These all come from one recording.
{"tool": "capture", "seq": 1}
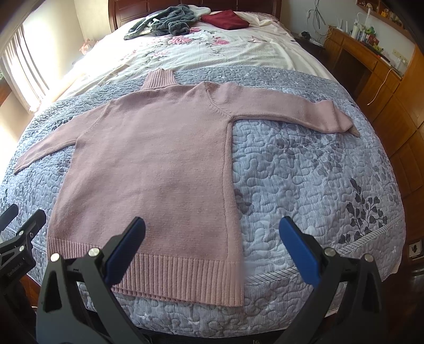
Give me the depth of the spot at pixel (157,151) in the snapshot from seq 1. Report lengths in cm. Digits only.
34
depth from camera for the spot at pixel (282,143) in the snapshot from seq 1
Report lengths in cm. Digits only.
32
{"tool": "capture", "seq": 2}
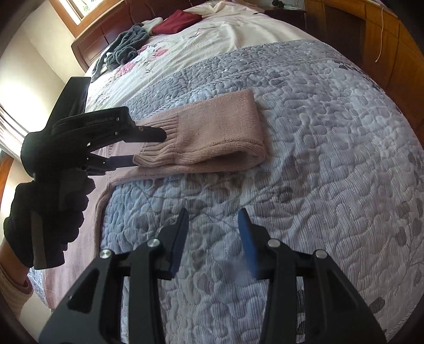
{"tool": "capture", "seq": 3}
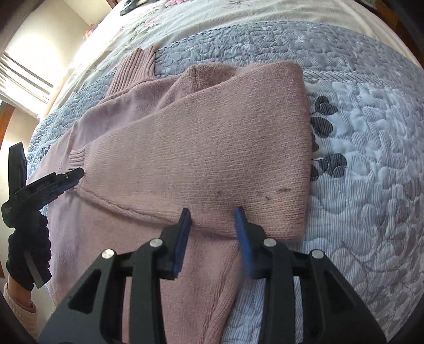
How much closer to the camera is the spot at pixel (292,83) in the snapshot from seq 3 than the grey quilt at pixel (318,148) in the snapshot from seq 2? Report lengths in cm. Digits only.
5
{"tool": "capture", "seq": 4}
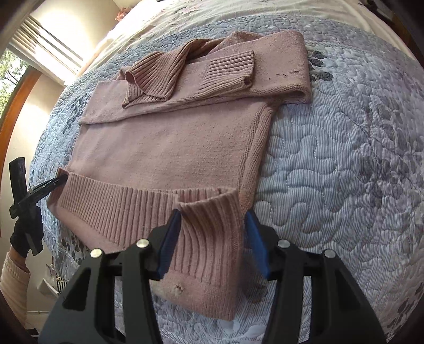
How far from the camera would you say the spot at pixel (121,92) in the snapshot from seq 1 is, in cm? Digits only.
49
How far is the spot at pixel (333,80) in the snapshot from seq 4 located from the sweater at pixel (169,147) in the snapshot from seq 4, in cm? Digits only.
23
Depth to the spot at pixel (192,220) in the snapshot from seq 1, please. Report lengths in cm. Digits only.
26
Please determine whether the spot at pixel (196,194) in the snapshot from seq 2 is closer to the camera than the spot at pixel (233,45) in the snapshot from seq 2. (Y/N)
Y
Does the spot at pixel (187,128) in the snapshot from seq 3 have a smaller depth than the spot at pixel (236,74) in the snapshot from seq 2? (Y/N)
Y
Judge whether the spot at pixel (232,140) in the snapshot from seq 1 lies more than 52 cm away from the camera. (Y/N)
N
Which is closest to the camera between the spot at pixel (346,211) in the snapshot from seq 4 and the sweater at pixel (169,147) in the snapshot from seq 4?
spot at pixel (346,211) in the snapshot from seq 4
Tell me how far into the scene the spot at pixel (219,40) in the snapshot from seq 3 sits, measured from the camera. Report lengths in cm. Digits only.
20
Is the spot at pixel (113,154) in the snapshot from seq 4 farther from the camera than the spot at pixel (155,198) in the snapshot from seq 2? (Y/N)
Y
